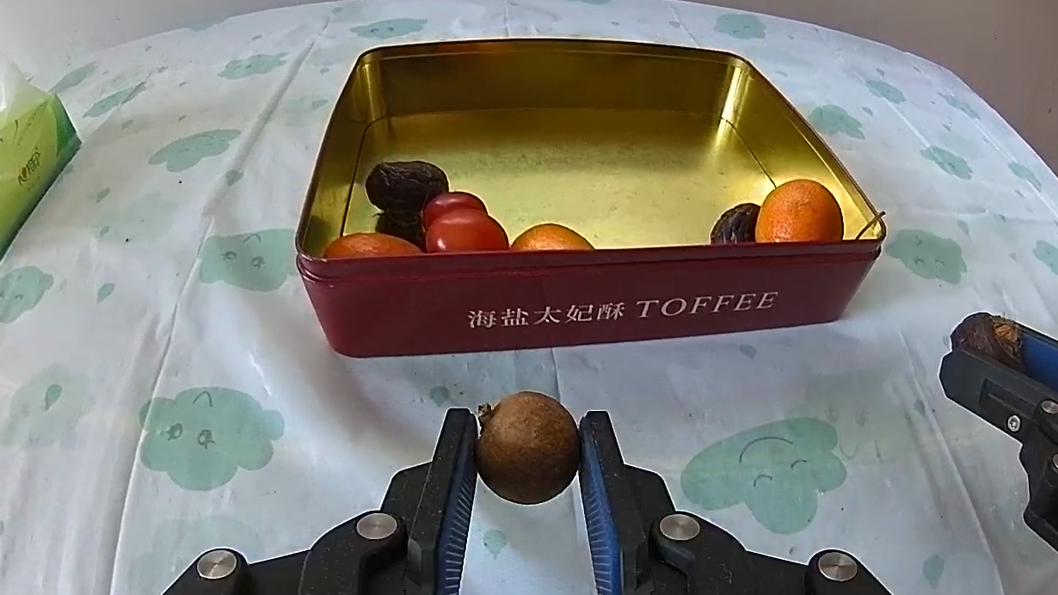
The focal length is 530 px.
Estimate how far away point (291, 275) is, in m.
0.225
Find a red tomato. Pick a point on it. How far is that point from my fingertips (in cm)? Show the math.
Where the fingertips would meet: pixel (524, 426), depth ≈ 13.1 cm
Red tomato: pixel (462, 231), depth ≈ 19.4 cm
Forward = object depth − fingertip depth = 19.4 − 13.1 = 6.3 cm
Right of the fingertips ≈ -2.3 cm
Down from the fingertips ≈ -5.6 cm
Straight-line distance = √(forward² + right² + down²) = √(6.3² + (-2.3)² + (-5.6)²) = 8.7 cm
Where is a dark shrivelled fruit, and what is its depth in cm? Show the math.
Location: (395, 185)
Opposite edges: (365, 187), (448, 187)
Size in the image = 448 − 365 = 83 px
True size ≈ 3.8 cm
Distance from the camera = focal length × true size ÷ size in the image = 530 × 3.8 ÷ 83 = 24.3 cm
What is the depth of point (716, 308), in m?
0.198
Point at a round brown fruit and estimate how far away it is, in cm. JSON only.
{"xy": [529, 437], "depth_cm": 10.7}
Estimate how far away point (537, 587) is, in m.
0.144
